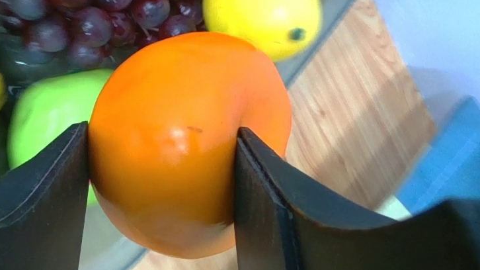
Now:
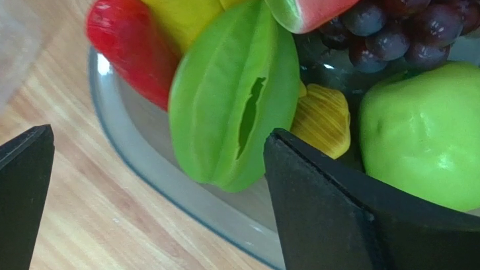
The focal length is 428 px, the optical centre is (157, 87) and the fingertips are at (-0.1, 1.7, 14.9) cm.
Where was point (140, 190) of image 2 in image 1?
out of view
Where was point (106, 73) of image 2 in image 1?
out of view
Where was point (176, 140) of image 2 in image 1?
out of view
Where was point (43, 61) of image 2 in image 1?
out of view
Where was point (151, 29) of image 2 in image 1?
out of view
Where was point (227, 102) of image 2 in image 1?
out of view
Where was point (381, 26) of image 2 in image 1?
[43, 13]
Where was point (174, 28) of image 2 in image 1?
out of view
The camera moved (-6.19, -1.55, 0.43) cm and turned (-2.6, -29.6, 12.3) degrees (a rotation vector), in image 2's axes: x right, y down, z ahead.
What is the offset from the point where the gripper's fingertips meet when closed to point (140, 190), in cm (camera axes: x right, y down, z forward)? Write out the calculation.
In image 1: out of view, so can't triangulate
Depth by eye: about 31.2 cm
Right of the camera = (x - centre x) * depth / focal length = (140 - 157) * 31.2 / 428 = -1.2 cm
Down from the camera = (y - centre y) * depth / focal length = (190 - 87) * 31.2 / 428 = 7.5 cm
Offset = (right, down, depth) - fingertips = (-1.2, 7.5, 31.2) - (-0.1, 1.7, 14.9) = (-1.1, 5.8, 16.3) cm
Would closing now pinch that exact spot? no
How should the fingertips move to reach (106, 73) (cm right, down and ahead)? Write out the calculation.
In image 1: out of view, so can't triangulate
Depth by eye: about 23.0 cm
Right of the camera = (x - centre x) * depth / focal length = (106 - 157) * 23.0 / 428 = -2.7 cm
Down from the camera = (y - centre y) * depth / focal length = (73 - 87) * 23.0 / 428 = -0.8 cm
Offset = (right, down, depth) - fingertips = (-2.7, -0.8, 23.0) - (-0.1, 1.7, 14.9) = (-2.6, -2.5, 8.1) cm
Would closing now pinch that exact spot? no
